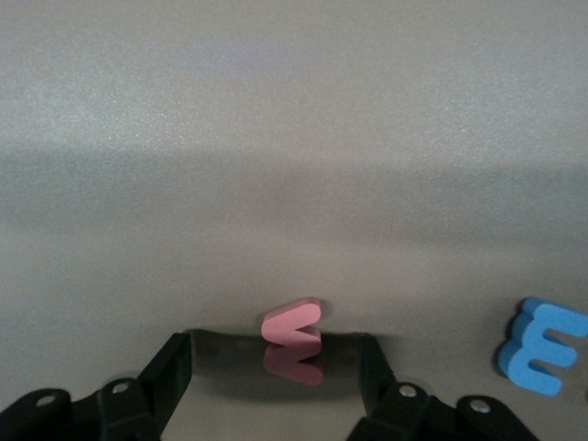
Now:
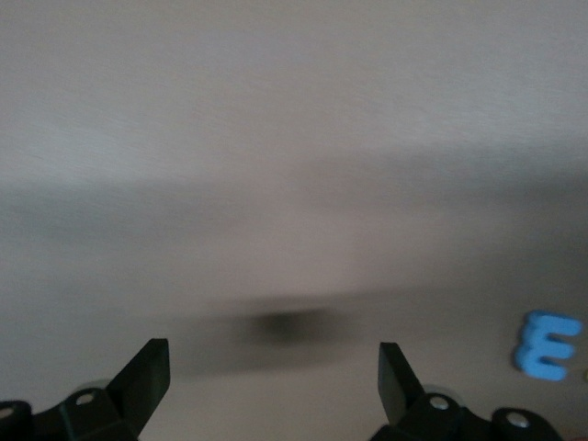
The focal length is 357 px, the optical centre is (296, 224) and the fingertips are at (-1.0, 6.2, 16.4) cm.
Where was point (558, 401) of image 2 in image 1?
[550, 424]
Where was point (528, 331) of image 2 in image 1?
[520, 323]
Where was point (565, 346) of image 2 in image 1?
[564, 350]
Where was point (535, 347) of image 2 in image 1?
[526, 346]
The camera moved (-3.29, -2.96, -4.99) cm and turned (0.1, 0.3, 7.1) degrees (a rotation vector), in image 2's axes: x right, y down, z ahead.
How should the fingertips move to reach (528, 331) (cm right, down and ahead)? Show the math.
In image 1: (520, 323)
Lens distortion: small
Corrected for the turn = (520, 323) rotated by (-0.1, -0.3, -7.1) degrees = (528, 295)
Disparity in y = 295 - 331 = -36 px
Pixels from centre = 295 - 224 = 71 px
Depth = (focal length * move down - pixels from centre * move ahead) / disparity = (357 * (-2.96) - 71 * (-4.99)) / (-36) = (-1056.72 - (-354.29)) / (-36) = -702.43 / (-36) = 19.5 cm
Right of the camera = (x - centre x) * depth / focal length = (528 - 296) * 19.5 / 357 = 12.7 cm
Down from the camera = (y - centre y) * depth / focal length = (331 - 224) * 19.5 / 357 = 5.8 cm
Offset = (right, down, depth) - fingertips = (12.7, 5.8, 19.5) - (-1.0, 6.2, 16.4) = (13.7, -0.4, 3.1) cm
Is that point where the fingertips would close? no
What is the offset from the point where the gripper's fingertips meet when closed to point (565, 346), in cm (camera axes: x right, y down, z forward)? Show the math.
In image 1: (564, 350)
Lens distortion: small
Corrected for the turn = (564, 350) rotated by (-0.1, -0.3, -7.1) degrees = (575, 316)
Disparity in y = 316 - 346 = -30 px
Pixels from centre = 316 - 224 = 92 px
Depth = (focal length * move down - pixels from centre * move ahead) / disparity = (357 * (-2.96) - 92 * (-4.99)) / (-30) = (-1056.72 - (-459.08)) / (-30) = -597.64 / (-30) = 19.9 cm
Right of the camera = (x - centre x) * depth / focal length = (565 - 296) * 19.9 / 357 = 15.0 cm
Down from the camera = (y - centre y) * depth / focal length = (346 - 224) * 19.9 / 357 = 6.8 cm
Offset = (right, down, depth) - fingertips = (15.0, 6.8, 19.9) - (-1.0, 6.2, 16.4) = (16.0, 0.6, 3.5) cm
Is that point where the fingertips would close? no
